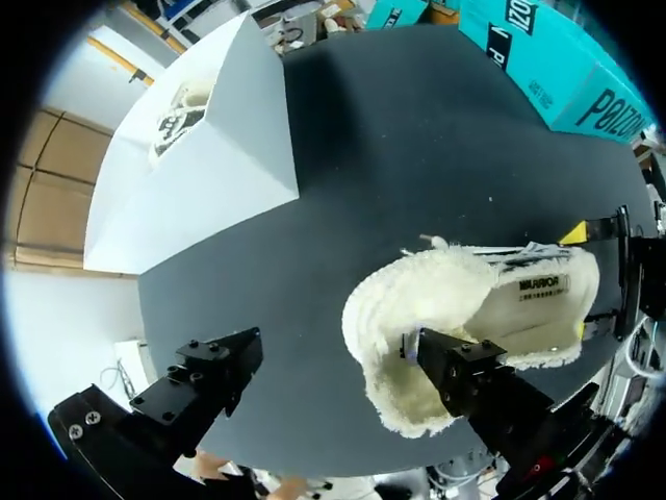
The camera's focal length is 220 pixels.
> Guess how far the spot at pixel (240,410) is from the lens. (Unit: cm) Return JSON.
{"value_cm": 21.9}
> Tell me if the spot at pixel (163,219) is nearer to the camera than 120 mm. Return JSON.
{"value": false}
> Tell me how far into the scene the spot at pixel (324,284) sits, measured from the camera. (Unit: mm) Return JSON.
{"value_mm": 209}
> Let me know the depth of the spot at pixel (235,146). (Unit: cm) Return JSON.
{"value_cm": 11.9}
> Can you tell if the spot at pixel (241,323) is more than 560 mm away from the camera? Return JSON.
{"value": false}
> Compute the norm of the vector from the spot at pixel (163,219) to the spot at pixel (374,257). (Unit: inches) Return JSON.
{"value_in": 8.5}
